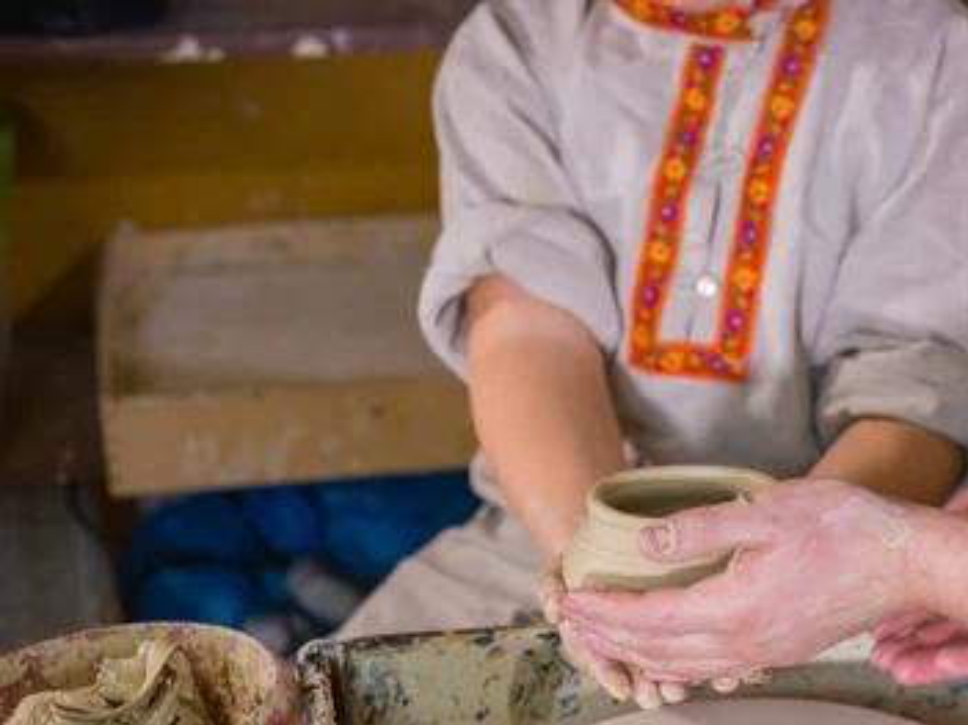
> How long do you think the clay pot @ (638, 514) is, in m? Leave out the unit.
0.13
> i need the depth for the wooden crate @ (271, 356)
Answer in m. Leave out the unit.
2.53
